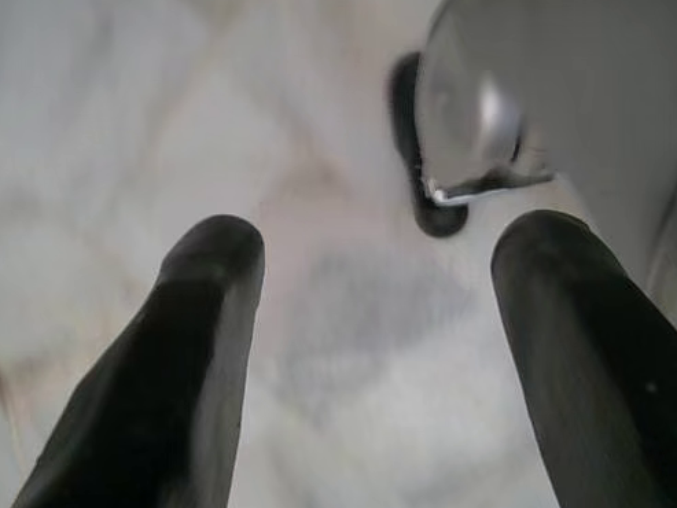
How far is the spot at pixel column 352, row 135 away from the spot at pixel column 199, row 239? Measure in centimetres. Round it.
Going straight from the spot at pixel column 352, row 135 to the spot at pixel column 199, row 239 covers 50 centimetres.
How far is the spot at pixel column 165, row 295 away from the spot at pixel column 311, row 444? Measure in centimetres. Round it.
Going straight from the spot at pixel column 165, row 295 to the spot at pixel column 311, row 444 covers 62 centimetres.
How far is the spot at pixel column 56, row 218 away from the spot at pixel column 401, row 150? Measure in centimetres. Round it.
Going straight from the spot at pixel column 56, row 218 to the spot at pixel column 401, row 150 covers 39 centimetres.
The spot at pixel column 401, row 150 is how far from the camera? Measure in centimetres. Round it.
The spot at pixel column 401, row 150 is at a depth of 57 centimetres.
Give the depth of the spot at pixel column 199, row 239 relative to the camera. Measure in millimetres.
The estimated depth of the spot at pixel column 199, row 239 from the camera is 91 millimetres.
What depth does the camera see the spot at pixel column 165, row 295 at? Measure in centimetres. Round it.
The spot at pixel column 165, row 295 lies at roughly 7 centimetres from the camera.
